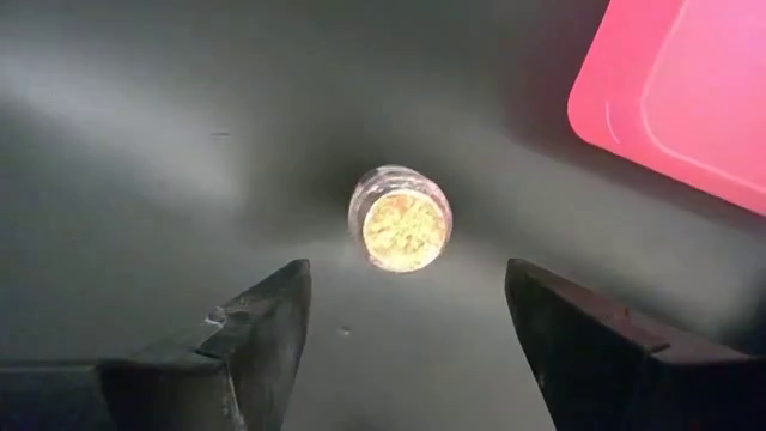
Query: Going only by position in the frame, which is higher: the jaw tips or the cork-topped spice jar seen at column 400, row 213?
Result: the cork-topped spice jar seen at column 400, row 213
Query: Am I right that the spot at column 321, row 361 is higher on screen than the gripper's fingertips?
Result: no
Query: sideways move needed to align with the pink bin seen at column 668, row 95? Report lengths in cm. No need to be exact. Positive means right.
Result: 13
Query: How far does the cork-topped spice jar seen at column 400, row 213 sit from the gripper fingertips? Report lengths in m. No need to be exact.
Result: 0.04
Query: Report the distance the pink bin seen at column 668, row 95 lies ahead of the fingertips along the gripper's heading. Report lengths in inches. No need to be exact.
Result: 4
